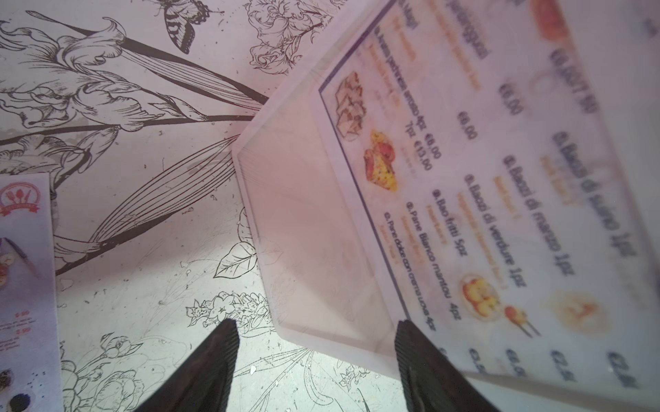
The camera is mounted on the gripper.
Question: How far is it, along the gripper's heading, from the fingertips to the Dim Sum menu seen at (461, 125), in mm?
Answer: approximately 19 mm

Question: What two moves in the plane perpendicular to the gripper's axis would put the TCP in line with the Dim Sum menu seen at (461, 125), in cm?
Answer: right 5 cm / up 7 cm

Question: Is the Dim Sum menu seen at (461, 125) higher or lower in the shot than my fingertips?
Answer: higher

